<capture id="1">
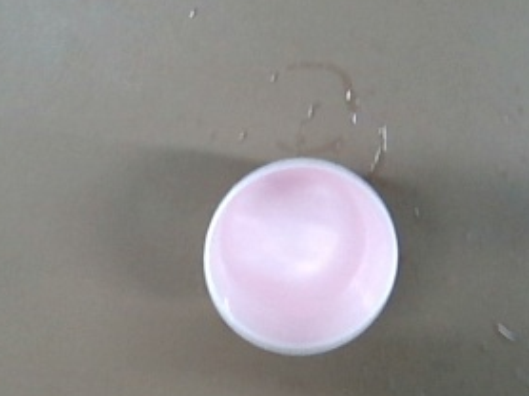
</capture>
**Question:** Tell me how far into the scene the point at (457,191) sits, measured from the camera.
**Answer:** I'd estimate 14.9 in.

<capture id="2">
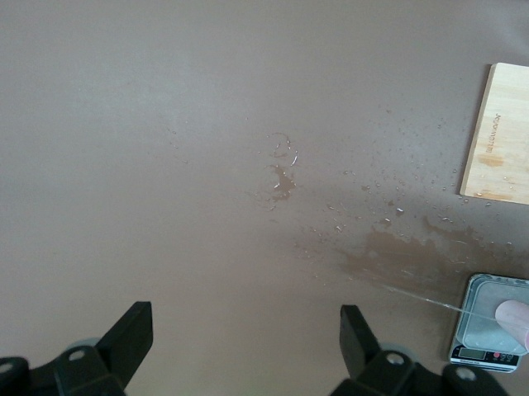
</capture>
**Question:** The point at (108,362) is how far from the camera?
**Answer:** The camera is 4.4 in from the point at (108,362).

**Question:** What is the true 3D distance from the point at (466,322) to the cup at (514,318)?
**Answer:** Somewhere around 3.4 in.

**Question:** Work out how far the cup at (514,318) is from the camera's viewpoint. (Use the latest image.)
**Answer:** It's roughly 21.9 in from the lens.

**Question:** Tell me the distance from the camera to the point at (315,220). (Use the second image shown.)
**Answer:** It's roughly 24.3 in from the lens.

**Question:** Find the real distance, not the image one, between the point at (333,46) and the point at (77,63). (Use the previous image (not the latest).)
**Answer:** It comes to 5.0 in.

